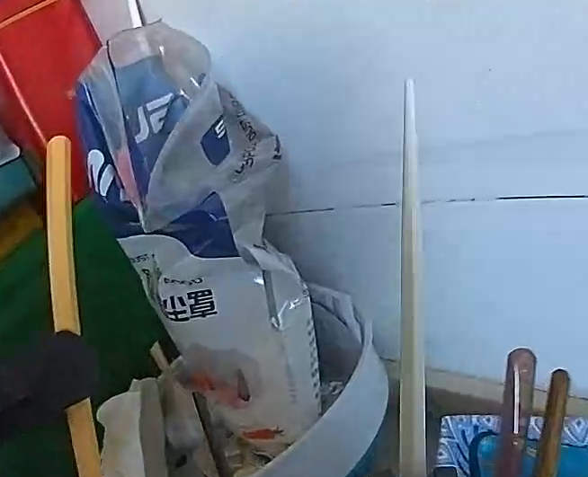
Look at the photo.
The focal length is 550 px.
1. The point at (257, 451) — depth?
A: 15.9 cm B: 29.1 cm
B
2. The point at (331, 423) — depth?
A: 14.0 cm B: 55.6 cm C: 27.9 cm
C
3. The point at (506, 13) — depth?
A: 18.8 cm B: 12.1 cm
A
